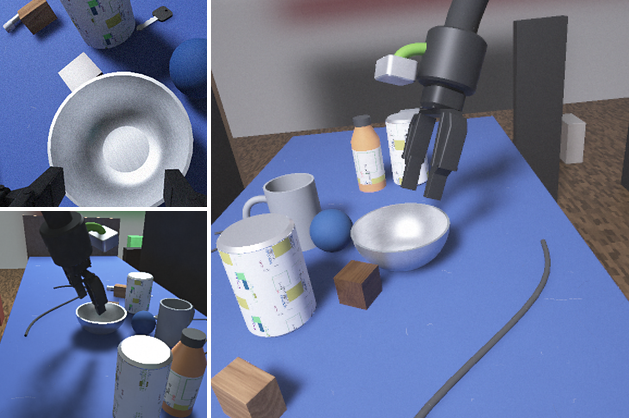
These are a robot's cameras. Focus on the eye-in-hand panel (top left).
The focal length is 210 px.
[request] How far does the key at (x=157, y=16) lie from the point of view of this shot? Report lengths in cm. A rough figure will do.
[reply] 25
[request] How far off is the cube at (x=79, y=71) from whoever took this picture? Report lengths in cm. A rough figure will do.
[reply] 22
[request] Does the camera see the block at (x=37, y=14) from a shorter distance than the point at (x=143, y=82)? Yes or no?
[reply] No
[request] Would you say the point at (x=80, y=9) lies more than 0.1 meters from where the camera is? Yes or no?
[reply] Yes
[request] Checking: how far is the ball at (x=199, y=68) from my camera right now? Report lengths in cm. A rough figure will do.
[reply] 16
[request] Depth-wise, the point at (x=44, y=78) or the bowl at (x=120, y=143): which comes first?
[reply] bowl at (x=120, y=143)
